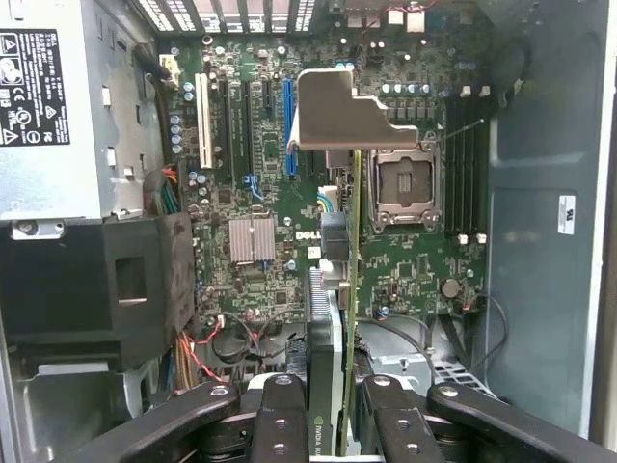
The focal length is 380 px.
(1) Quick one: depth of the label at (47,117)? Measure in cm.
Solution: 21.8cm
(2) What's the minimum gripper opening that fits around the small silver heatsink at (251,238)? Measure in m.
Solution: 0.044m
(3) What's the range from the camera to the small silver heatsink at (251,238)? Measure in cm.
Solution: 37.9cm
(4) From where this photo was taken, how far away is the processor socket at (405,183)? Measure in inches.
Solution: 15.3in
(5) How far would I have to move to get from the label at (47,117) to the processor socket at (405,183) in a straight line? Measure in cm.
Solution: 30.4cm
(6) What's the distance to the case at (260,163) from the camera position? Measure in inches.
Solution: 14.8in
